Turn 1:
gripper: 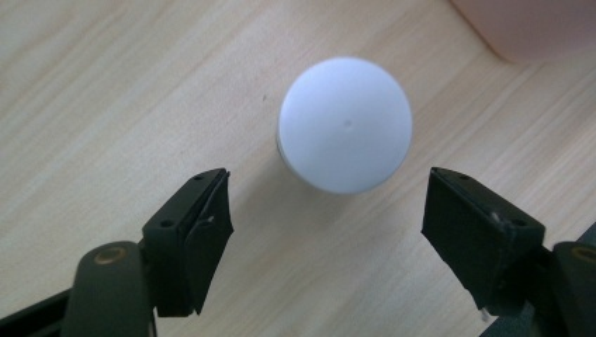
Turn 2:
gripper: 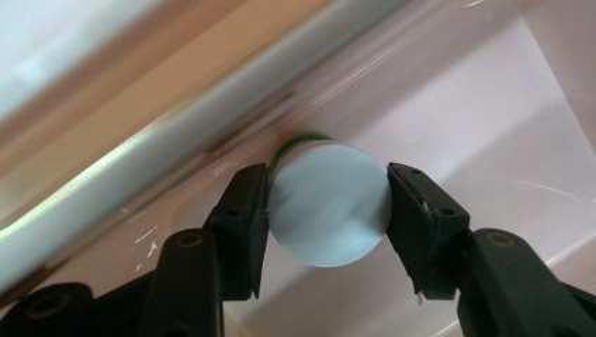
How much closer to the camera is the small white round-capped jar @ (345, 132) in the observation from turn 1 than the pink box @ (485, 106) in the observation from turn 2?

6.3 cm

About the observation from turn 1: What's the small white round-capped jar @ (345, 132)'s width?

3.9 cm

